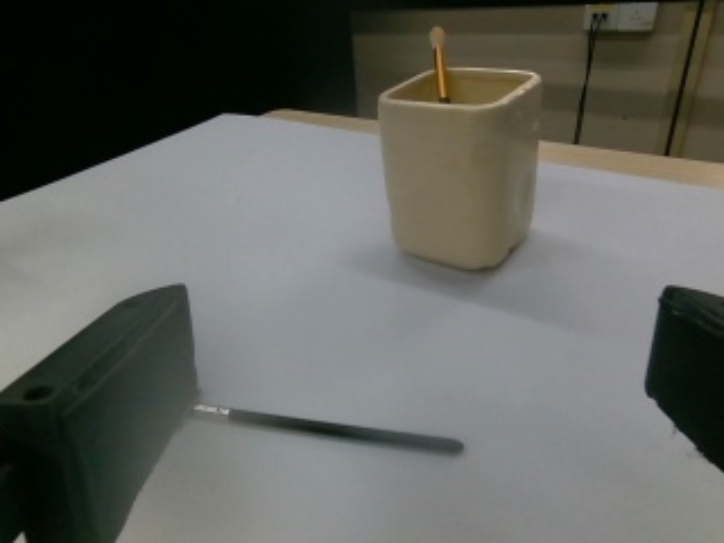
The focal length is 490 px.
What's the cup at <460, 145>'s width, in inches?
about 3.7 inches

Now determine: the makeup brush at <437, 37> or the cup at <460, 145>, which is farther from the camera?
the makeup brush

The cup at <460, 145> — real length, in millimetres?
about 135 millimetres

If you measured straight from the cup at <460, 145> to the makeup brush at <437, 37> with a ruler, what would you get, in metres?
about 0.105 metres

